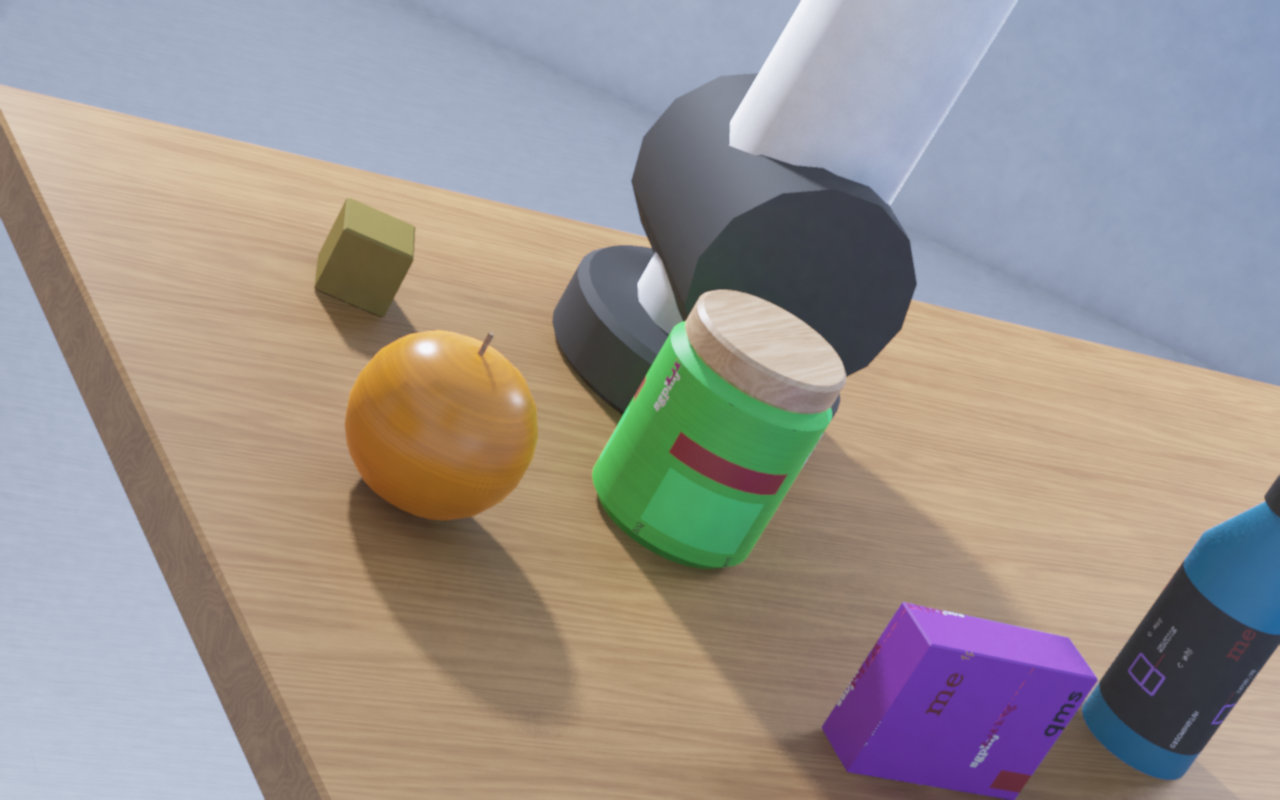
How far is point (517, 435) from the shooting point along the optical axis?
1.068 metres

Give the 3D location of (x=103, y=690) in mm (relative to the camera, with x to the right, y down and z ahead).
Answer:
(-471, 255, 2413)

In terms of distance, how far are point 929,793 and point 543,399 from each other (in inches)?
10.25

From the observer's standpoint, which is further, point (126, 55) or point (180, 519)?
point (126, 55)

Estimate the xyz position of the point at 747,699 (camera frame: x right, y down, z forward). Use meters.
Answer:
(0.043, 0.120, 1.099)

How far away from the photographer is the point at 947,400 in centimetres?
147.0

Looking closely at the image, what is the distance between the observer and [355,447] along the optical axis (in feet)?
3.514

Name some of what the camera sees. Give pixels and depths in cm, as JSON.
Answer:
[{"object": "cube", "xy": [365, 257], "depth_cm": 121.0}, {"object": "box", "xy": [958, 702], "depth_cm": 108.6}]

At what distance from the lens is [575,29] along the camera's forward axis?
4.266 m

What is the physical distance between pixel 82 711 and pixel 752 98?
130.9cm

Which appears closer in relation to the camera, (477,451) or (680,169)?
(477,451)

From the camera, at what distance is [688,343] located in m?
1.146

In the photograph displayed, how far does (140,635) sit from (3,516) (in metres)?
0.182

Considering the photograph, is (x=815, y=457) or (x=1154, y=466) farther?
(x=1154, y=466)

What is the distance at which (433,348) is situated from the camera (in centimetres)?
106.9

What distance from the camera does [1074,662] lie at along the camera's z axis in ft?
3.639

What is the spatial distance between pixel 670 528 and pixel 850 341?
15.6 cm

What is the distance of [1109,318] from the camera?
15.014 feet
